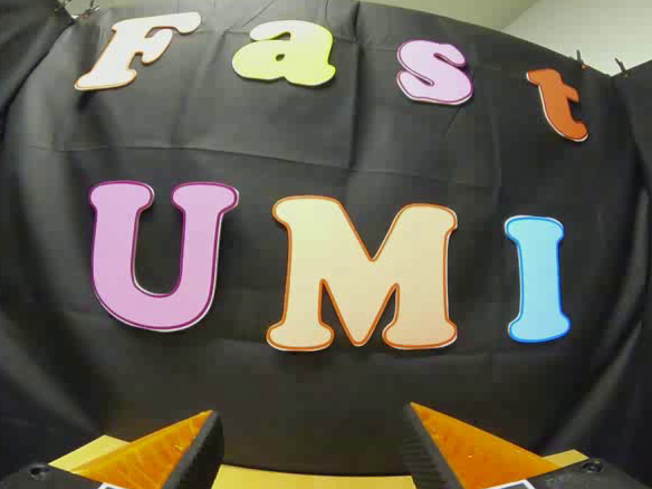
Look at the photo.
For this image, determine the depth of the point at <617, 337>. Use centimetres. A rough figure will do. 62 cm.
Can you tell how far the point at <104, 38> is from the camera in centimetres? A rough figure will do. 63 cm.
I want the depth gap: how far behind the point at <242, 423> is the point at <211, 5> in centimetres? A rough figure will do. 12 cm.
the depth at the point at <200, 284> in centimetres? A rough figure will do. 57 cm.
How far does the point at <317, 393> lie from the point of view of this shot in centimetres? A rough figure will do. 57 cm.
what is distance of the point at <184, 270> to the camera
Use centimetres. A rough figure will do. 57 cm.
